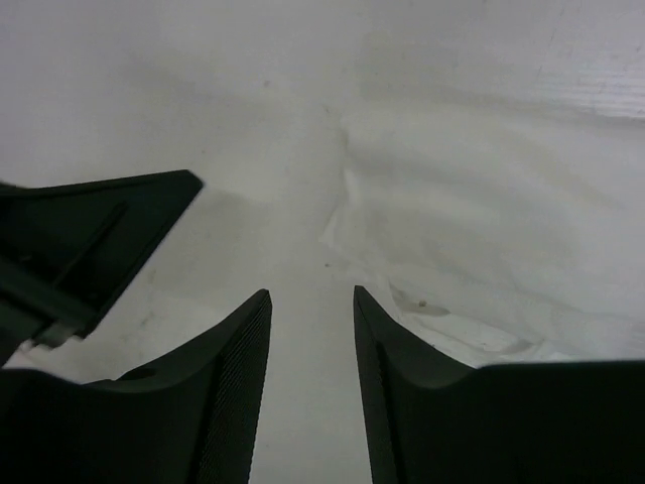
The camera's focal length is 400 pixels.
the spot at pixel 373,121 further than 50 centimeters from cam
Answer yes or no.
No.
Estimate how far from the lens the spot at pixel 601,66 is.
Approx. 19.0 centimeters.
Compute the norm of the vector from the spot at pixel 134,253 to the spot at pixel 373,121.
Approx. 15.6 centimeters.
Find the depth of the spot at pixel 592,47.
Approx. 19.1 centimeters.
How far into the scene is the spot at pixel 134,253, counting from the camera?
Approx. 18.1 centimeters.
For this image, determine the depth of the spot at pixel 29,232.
Approx. 16.6 centimeters.
